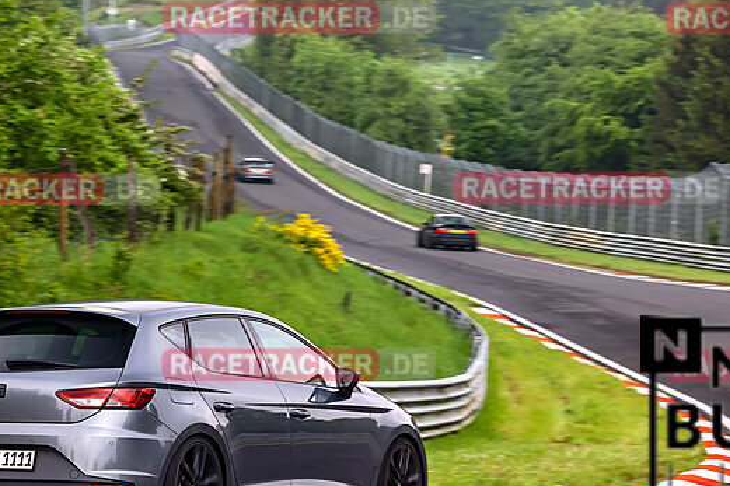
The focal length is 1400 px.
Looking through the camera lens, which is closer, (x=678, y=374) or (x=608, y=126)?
(x=678, y=374)

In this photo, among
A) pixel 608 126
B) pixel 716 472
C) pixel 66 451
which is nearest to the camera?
pixel 66 451

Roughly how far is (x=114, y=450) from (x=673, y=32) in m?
67.8

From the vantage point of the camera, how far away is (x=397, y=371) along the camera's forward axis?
21.2 m

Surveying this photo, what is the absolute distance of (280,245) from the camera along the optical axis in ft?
81.8

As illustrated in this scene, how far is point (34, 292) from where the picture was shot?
55.8ft

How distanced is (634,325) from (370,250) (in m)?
16.1

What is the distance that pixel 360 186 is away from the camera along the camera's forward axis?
65654 millimetres

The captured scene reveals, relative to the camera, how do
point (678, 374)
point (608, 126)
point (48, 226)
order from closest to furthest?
point (48, 226) → point (678, 374) → point (608, 126)

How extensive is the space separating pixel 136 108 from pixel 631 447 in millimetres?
10531

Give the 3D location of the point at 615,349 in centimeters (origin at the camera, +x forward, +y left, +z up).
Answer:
(2688, -475, -202)

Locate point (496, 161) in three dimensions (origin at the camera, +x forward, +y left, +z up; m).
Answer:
(78.30, -7.31, 4.52)

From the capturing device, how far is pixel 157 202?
22.5 m

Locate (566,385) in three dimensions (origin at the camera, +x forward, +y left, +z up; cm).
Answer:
(2384, -339, -241)

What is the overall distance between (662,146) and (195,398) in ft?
219

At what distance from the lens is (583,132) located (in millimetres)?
74778

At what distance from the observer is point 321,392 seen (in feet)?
30.1

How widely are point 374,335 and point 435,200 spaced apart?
120ft

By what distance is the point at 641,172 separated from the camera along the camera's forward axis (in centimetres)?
7223

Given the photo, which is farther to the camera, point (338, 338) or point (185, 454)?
point (338, 338)

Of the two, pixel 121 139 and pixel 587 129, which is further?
pixel 587 129

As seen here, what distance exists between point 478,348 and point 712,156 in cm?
4839

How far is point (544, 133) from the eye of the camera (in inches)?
3121
